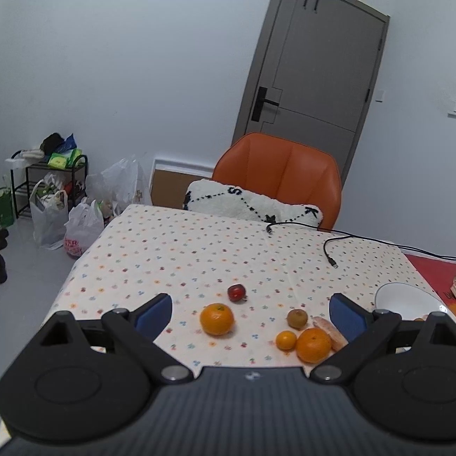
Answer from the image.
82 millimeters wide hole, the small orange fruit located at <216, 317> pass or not Yep
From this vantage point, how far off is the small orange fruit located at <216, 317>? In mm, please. It's 284 millimeters away.
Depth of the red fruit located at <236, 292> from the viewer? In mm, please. 347 millimeters, roughly.
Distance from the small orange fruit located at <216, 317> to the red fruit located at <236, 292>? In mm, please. Straight line: 67 millimeters.
